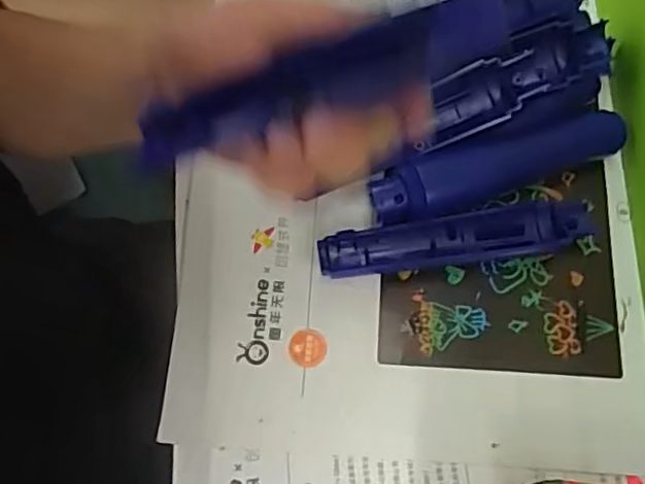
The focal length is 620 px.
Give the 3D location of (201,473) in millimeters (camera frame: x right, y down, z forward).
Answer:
(-69, 132, 355)

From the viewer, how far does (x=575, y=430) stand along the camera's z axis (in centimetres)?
36.0

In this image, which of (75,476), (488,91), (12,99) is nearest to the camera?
(12,99)

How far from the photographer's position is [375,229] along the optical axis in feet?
1.29

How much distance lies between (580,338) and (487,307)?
0.190 ft

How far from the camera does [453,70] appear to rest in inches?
15.21

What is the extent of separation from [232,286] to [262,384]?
0.206ft

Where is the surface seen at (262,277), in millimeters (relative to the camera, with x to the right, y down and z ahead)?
(-38, 22, 390)

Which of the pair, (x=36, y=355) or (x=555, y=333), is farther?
(x=36, y=355)

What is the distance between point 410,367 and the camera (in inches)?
14.82

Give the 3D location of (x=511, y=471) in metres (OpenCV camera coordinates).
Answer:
(0.108, 0.131, 0.356)

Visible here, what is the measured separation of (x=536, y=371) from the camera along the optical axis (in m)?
0.37

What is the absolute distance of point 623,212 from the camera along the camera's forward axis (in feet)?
1.32

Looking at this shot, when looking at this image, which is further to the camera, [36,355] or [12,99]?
[36,355]

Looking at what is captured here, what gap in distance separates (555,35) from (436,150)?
10.4cm

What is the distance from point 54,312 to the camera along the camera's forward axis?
1.451 ft

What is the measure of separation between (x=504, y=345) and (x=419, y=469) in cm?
8.9

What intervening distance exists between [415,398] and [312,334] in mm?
72

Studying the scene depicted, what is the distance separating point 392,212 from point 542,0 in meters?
0.16

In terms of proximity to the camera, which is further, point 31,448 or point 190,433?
point 31,448

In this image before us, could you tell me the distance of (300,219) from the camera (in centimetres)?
40.1

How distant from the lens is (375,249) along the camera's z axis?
39.0 centimetres

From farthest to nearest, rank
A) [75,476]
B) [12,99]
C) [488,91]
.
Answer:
[75,476]
[488,91]
[12,99]
